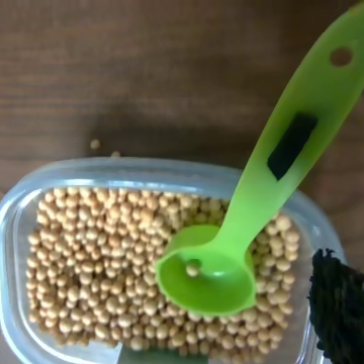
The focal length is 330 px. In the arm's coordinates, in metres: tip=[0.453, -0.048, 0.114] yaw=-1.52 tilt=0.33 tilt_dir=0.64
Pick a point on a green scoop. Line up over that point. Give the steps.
Green scoop: at (271, 192)
Where the gripper would land: (164, 223)
Offset right in the picture ~ 0.046 m
Offset up in the picture ~ 0.025 m
Picture right, in the arm's axes = (cos(yaw), sin(yaw)) = (cos(-1.52), sin(-1.52)) = (0.051, -0.999)
Picture up, in the arm's axes = (-sin(yaw), cos(yaw)) = (0.999, 0.051)
Move = offset right * picture right + offset up * picture up = 0.046 * (0.051, -0.999) + 0.025 * (0.999, 0.051) = (0.027, -0.045) m
New position = tip + move = (0.453, -0.048) + (0.027, -0.045) = (0.480, -0.093) m
Distance to move = sqrt(0.027**2 + (-0.045)**2) = 0.052 m
Lined up before the move (within 0.02 m)? 0.052 >= 0.02, so no
